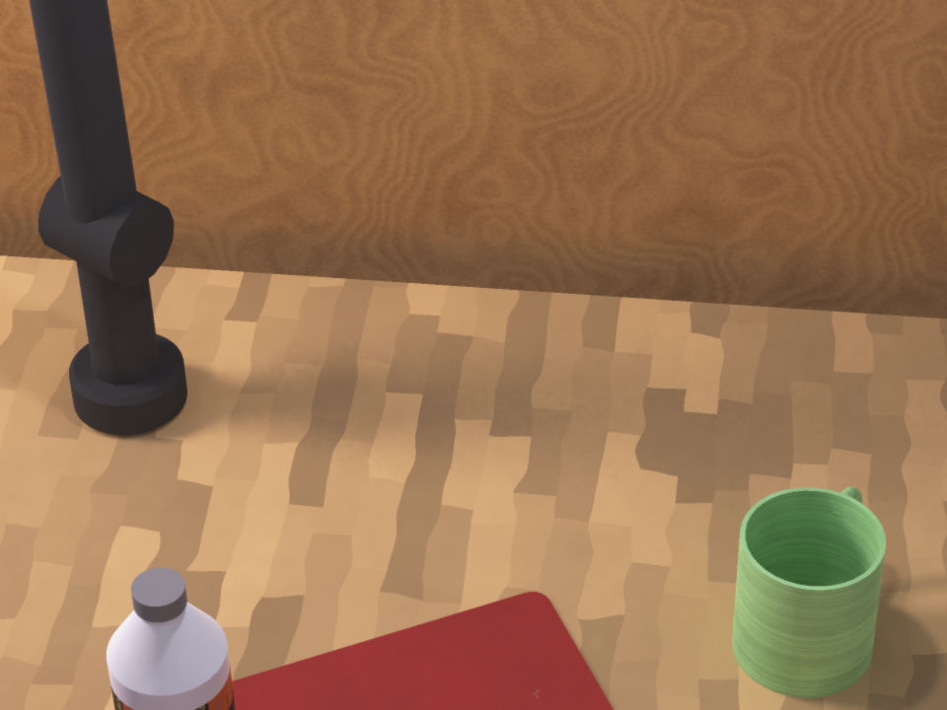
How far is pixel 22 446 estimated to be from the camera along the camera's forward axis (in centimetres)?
173.6

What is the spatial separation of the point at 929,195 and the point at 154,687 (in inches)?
28.01

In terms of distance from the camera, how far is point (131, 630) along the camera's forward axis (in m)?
1.406

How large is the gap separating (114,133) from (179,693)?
0.388m

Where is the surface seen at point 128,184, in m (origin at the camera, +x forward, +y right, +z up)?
(1.633, -0.223, 0.110)

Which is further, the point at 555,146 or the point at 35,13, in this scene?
the point at 555,146

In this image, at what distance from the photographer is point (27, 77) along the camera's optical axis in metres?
1.837

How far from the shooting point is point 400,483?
5.583 ft

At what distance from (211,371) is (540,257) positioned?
0.879ft

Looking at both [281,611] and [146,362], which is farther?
[146,362]

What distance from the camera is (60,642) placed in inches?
62.88

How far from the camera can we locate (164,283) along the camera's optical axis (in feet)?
6.130

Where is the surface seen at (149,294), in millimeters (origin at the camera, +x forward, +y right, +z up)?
(1704, -219, 41)

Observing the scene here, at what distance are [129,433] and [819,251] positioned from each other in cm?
52.0

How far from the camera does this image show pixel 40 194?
1908 mm

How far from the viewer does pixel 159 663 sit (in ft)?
4.593

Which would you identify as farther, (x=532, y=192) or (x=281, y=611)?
(x=532, y=192)
